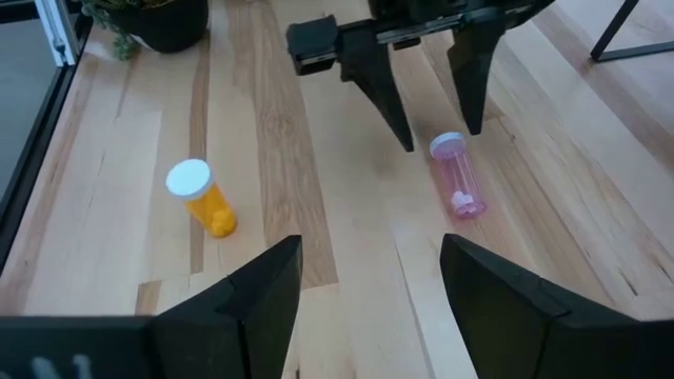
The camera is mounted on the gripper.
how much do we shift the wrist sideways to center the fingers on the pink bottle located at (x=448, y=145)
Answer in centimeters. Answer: 6.9 centimeters right
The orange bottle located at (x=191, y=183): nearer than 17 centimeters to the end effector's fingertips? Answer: yes
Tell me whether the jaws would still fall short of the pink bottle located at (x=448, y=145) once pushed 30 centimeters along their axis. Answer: no
